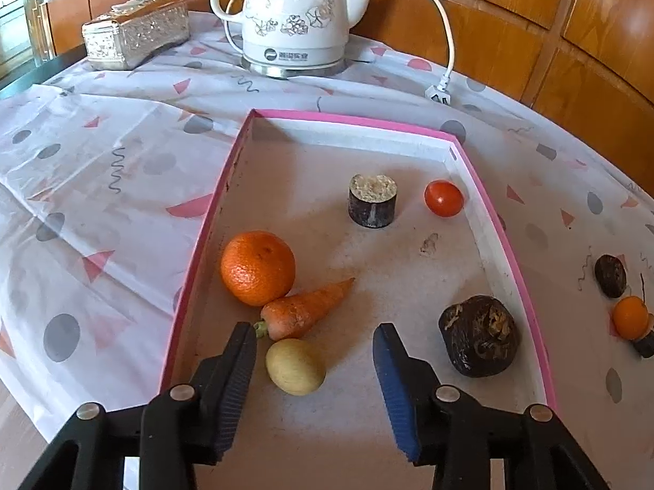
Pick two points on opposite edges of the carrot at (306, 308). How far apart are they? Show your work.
Physical size ~ 1.7 cm
Endpoints: (302, 293), (311, 327)
Size in the image = sqrt((311 - 302)**2 + (327 - 293)**2) = 35 px
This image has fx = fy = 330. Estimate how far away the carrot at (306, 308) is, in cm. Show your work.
Depth = focal length * physical size / size in the image = 330 * 1.7 / 35 = 16.0 cm
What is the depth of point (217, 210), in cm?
19.3
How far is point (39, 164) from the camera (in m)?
0.248
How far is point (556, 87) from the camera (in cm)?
35.0
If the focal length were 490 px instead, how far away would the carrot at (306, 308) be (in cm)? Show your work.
Depth = focal length * physical size / size in the image = 490 * 1.7 / 35 = 23.8 cm
